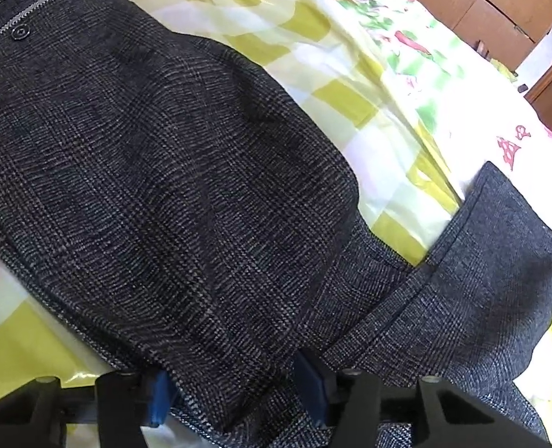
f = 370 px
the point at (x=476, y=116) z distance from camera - 51.4 cm
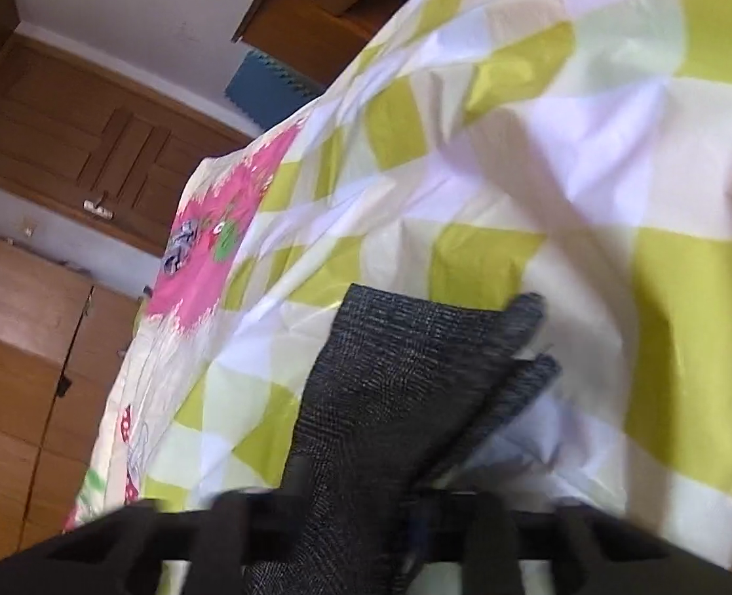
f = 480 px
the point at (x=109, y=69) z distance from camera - 237.4 cm
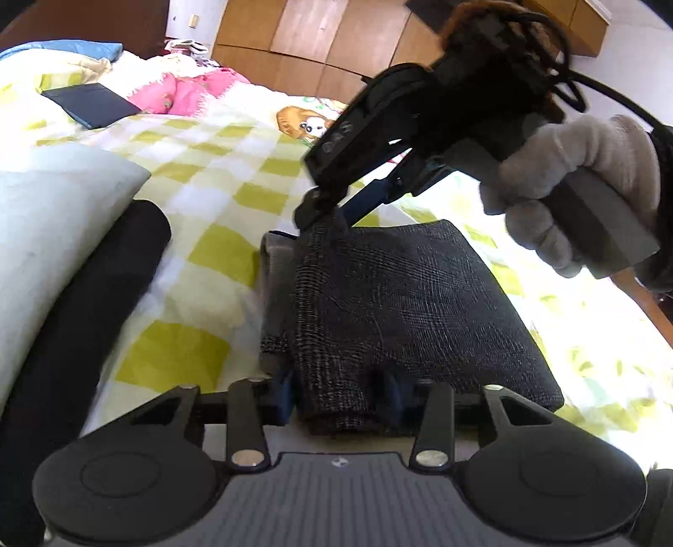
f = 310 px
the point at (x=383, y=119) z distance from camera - 13.6 cm
